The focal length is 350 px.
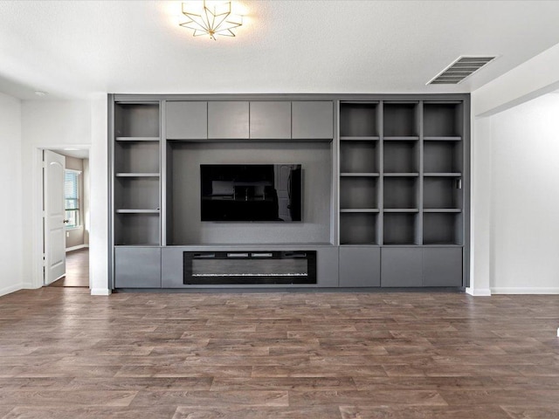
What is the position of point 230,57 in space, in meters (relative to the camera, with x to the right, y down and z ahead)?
(-0.48, -1.48, 3.42)

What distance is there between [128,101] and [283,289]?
3.18 meters

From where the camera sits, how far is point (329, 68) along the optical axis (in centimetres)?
373

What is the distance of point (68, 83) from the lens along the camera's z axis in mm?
4180

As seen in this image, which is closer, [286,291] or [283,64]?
[283,64]

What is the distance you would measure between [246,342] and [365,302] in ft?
5.81

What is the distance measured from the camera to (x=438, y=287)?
460cm

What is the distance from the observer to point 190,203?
4.95 metres

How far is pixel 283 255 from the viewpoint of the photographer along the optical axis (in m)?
4.61

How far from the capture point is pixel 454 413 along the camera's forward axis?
197cm

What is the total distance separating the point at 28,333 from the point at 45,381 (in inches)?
45.2

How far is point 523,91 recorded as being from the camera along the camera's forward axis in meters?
3.58

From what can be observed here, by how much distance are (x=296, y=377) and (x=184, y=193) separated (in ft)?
10.7

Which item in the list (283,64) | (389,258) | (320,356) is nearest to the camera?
(320,356)

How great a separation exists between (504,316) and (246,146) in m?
3.66

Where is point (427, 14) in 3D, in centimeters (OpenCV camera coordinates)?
(111, -147, 264)

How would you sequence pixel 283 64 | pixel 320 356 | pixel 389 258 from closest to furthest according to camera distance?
1. pixel 320 356
2. pixel 283 64
3. pixel 389 258

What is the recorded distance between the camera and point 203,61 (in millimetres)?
3525

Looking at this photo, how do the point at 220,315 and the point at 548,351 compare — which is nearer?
the point at 548,351

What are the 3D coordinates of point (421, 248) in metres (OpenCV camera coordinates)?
(1.84, 0.50, 4.56)

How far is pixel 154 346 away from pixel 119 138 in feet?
9.44

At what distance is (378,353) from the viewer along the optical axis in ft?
8.98

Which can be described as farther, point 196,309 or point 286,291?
point 286,291
